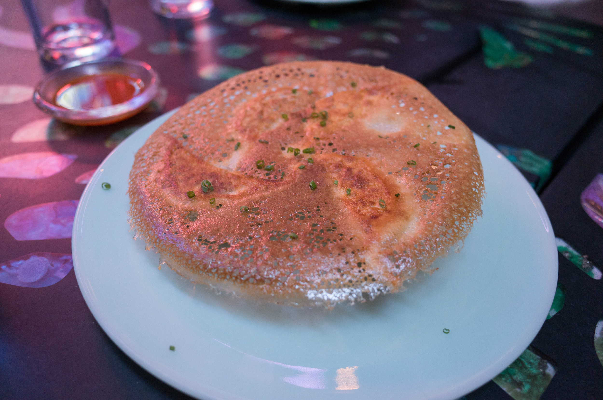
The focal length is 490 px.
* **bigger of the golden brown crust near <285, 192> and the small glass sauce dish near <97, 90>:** The golden brown crust.
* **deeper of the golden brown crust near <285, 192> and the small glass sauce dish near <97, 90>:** The small glass sauce dish.
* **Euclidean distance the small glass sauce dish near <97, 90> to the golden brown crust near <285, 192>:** 19.6 centimetres.
